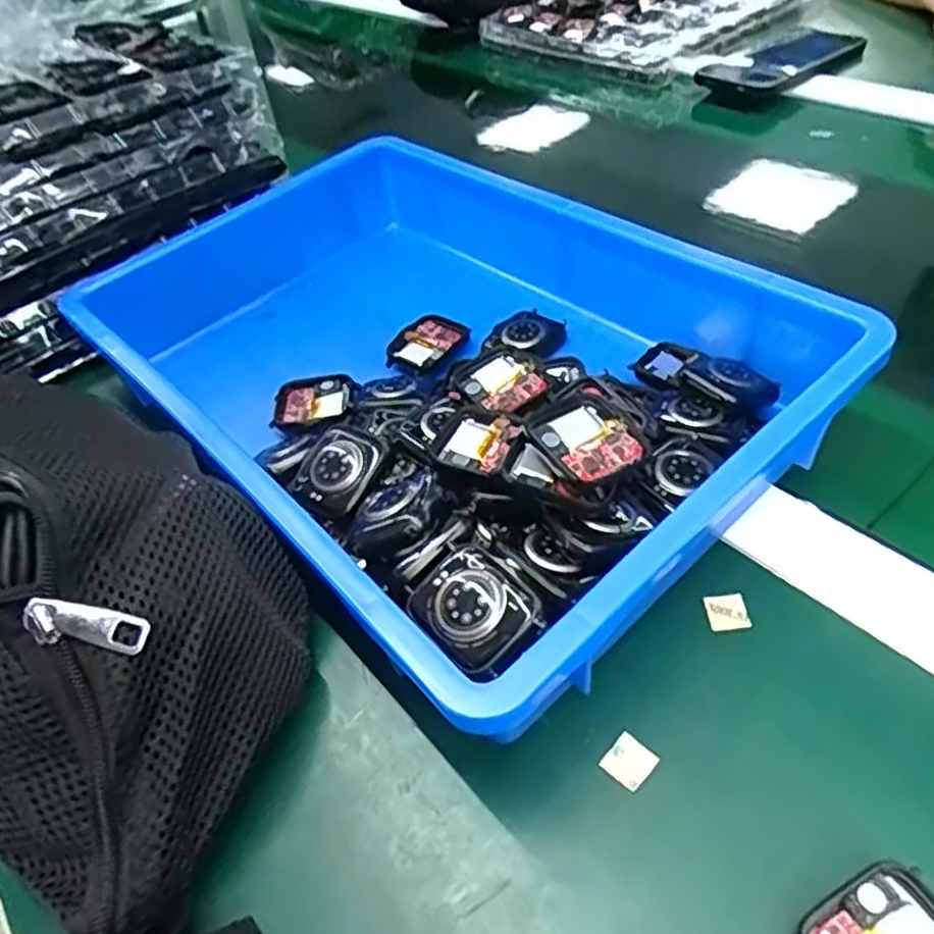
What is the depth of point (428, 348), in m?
0.420
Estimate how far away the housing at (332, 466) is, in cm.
31.6
